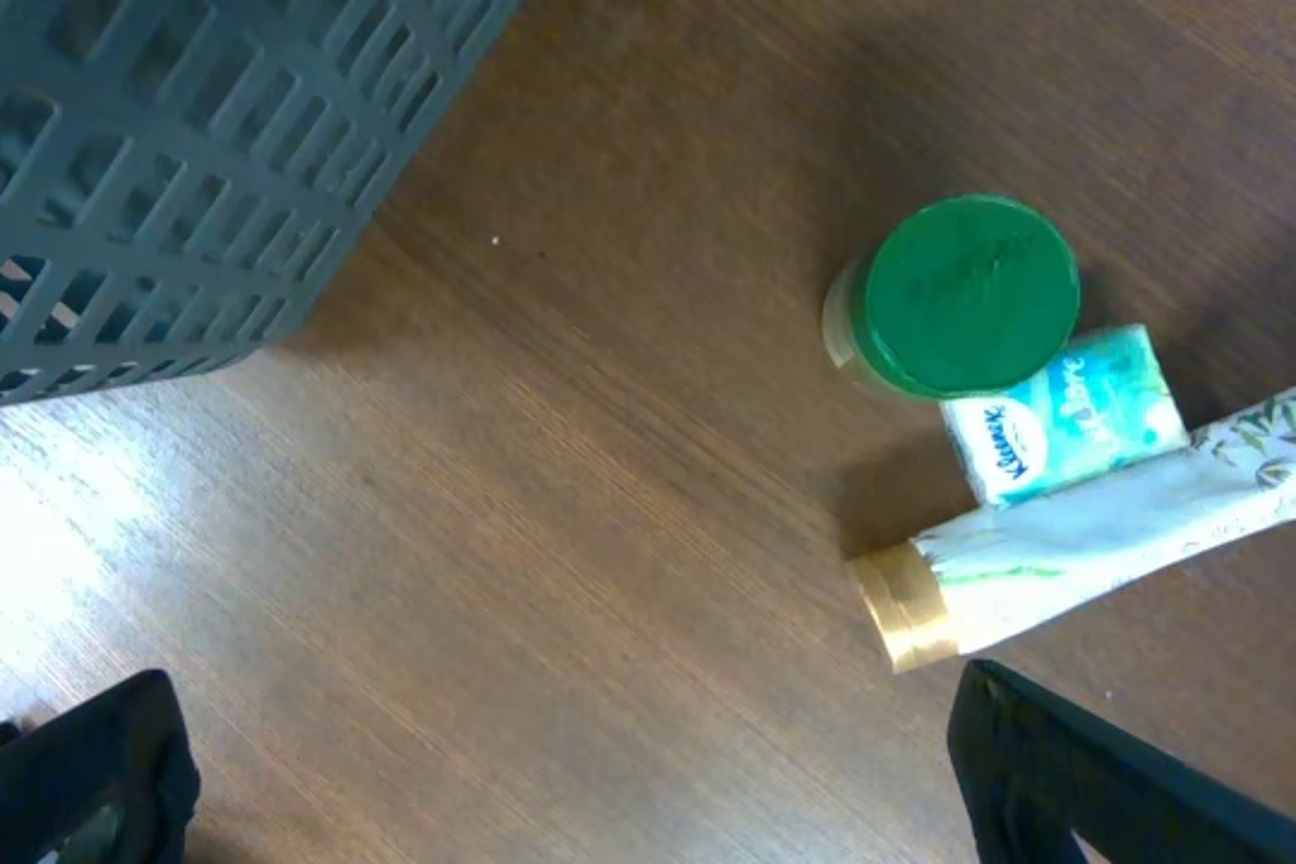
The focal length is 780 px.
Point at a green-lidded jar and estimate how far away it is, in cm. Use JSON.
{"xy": [951, 308], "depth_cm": 25.2}
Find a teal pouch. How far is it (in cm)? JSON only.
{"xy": [1086, 418], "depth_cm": 29.7}
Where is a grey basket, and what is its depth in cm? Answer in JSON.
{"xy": [104, 166], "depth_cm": 18.4}
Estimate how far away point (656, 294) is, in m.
0.351
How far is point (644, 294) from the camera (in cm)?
35.2
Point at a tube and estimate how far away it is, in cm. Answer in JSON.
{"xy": [990, 574], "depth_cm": 29.2}
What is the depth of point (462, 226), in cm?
36.4
